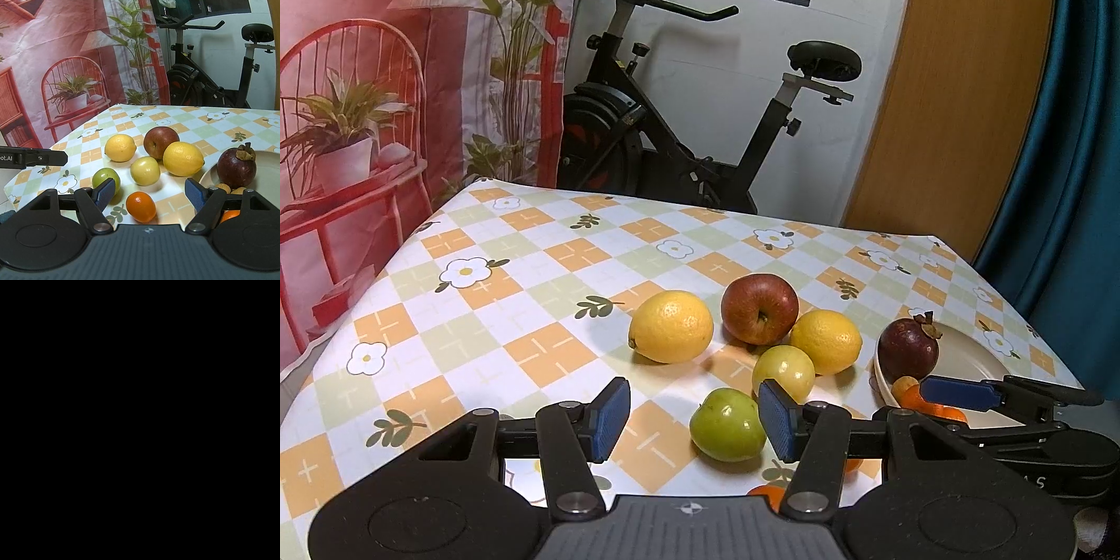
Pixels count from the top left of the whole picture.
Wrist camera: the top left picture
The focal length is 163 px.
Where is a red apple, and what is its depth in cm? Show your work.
Location: (161, 141)
Endpoints: (147, 153), (171, 128)
Size in pixels = √((171 - 147)² + (153 - 128)²) = 35 px
Actual size ≈ 6.3 cm
Depth = focal length · actual size / size in pixels = 163 · 6.3 / 35 = 29.3 cm
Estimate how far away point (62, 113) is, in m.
0.860
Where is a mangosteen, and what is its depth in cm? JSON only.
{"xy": [236, 167], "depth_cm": 18.1}
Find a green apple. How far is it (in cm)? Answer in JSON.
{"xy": [101, 175], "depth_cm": 23.4}
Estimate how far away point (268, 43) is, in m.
0.628
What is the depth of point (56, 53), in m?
0.715
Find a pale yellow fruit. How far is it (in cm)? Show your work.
Location: (145, 170)
Endpoints: (139, 158), (152, 184)
Size in pixels = √((152 - 139)² + (184 - 158)²) = 29 px
Actual size ≈ 4.5 cm
Depth = focal length · actual size / size in pixels = 163 · 4.5 / 29 = 25.3 cm
